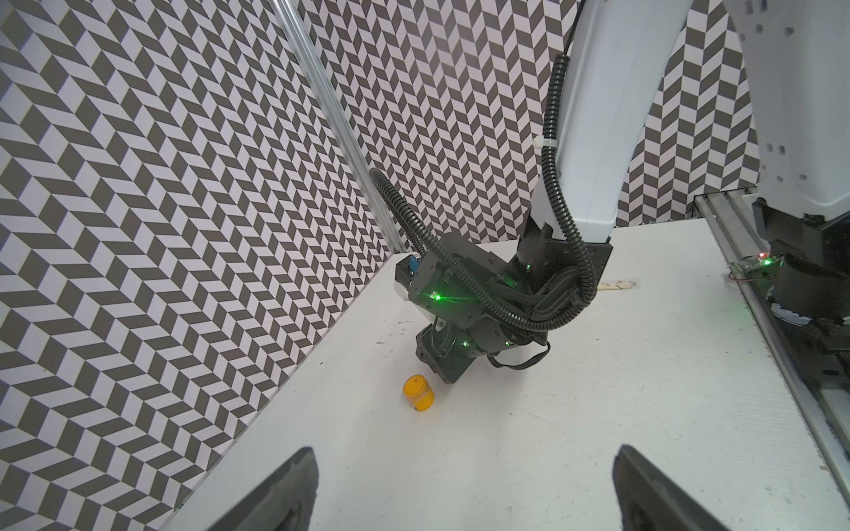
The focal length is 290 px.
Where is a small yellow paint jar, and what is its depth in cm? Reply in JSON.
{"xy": [417, 390], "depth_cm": 39.1}
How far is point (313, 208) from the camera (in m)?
0.64
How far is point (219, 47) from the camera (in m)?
0.49
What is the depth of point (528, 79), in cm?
54.3
